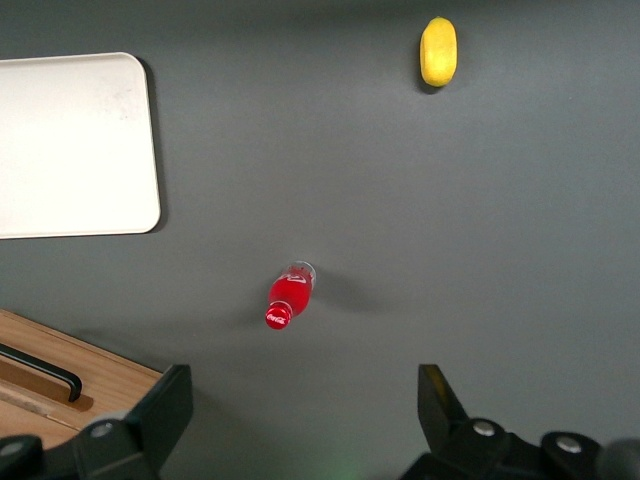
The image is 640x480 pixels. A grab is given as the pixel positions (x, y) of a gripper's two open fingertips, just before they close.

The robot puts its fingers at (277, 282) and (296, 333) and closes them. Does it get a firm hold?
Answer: Yes

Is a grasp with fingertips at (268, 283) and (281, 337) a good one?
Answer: Yes

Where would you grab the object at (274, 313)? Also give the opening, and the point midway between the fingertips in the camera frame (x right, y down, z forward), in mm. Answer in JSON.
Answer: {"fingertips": [[262, 301], [300, 318]], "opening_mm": 50, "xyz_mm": [-52, 83, 460]}

